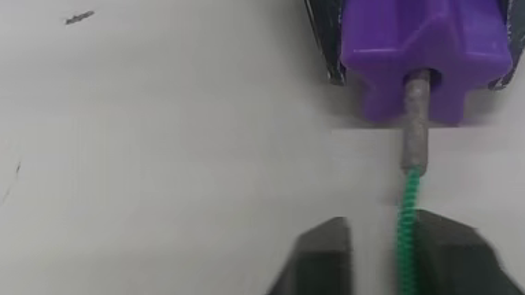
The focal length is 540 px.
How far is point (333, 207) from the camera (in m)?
0.104
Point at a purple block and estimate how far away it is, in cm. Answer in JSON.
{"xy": [421, 8], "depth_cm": 9.4}
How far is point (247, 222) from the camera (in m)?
0.103
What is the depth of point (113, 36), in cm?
13.0
